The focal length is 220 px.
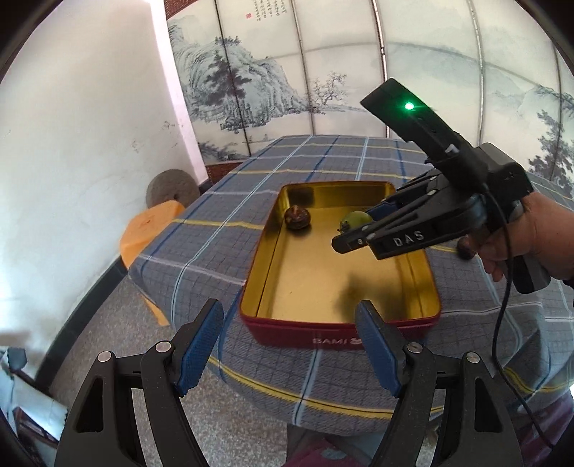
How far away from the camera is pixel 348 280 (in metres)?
0.244

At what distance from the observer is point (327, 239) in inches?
11.90

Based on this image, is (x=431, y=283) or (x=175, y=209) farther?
(x=175, y=209)

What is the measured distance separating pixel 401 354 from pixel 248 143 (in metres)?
1.606

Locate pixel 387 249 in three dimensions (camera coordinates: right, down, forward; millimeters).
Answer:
(65, 4, 133)

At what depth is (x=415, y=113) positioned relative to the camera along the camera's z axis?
0.092m

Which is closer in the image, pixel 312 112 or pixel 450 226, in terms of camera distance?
pixel 450 226

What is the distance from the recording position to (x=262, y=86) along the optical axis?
1124 millimetres

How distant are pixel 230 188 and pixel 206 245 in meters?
0.198

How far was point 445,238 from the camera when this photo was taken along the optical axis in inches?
4.09

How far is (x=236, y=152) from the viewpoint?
60.30 inches

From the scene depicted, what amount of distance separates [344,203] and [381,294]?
17.5 cm

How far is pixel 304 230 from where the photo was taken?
324 millimetres

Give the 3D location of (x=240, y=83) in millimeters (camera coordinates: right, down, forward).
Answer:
(-309, -1042, 1141)

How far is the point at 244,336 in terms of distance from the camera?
0.704 ft

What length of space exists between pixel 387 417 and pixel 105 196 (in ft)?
5.360

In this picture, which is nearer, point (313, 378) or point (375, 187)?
point (313, 378)

